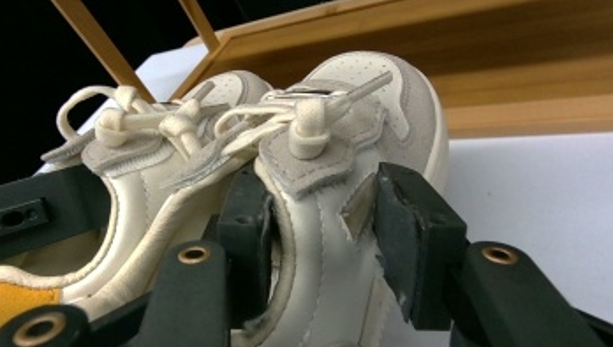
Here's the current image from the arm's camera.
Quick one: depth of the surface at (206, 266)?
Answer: Close to 0.067 m.
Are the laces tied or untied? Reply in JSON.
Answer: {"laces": "tied"}
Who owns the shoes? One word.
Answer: Unknown
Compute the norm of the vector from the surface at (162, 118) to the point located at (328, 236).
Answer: About 0.073 m, straight-line.
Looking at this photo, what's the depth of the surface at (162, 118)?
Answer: Roughly 0.127 m from the viewpoint.
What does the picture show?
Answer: A black gripper is closing around the side of one of two pale lace-up sneakers on a white surface, with wooden boards behind them.
